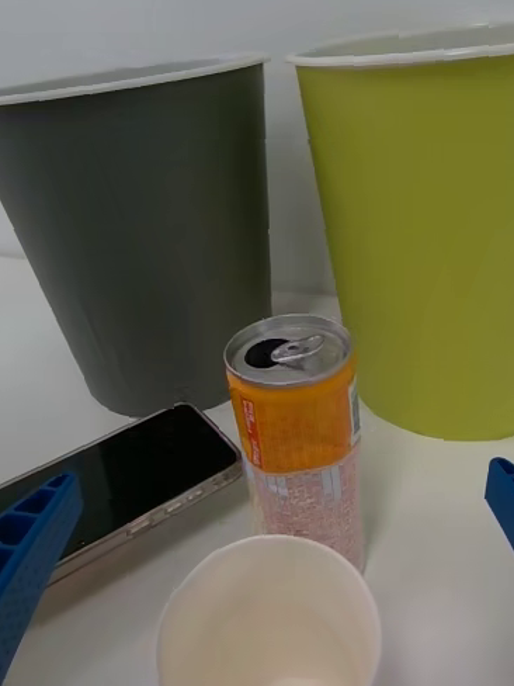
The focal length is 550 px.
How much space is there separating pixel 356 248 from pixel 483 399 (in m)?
0.119

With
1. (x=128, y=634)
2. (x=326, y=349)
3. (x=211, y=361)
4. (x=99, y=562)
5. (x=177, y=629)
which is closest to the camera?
(x=177, y=629)

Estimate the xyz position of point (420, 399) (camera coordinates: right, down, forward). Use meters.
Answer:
(0.102, 0.035, 0.341)

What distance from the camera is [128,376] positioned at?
39.2 cm

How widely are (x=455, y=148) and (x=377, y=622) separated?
193 millimetres

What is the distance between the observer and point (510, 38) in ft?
1.145

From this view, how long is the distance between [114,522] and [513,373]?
0.762 ft

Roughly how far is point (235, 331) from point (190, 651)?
0.235m

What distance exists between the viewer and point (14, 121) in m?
0.289

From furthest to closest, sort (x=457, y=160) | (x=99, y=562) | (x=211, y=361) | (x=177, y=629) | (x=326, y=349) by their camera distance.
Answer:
1. (x=211, y=361)
2. (x=99, y=562)
3. (x=457, y=160)
4. (x=326, y=349)
5. (x=177, y=629)

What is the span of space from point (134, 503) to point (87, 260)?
146 millimetres

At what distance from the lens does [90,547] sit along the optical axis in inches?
10.57

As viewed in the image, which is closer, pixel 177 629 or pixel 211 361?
pixel 177 629

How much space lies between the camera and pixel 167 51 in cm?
48.8

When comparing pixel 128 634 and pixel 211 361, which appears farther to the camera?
pixel 211 361

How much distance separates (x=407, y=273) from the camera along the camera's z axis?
0.293 meters

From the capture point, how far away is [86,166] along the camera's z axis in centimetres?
29.8

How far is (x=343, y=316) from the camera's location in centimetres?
37.3

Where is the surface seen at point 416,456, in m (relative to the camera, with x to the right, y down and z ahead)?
(0.100, 0.070, 0.342)

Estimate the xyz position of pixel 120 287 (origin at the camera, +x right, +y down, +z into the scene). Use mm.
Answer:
(-85, -35, 347)

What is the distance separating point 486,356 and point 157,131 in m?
0.220

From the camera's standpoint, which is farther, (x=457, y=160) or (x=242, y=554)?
(x=457, y=160)

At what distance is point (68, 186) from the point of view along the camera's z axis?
307 millimetres
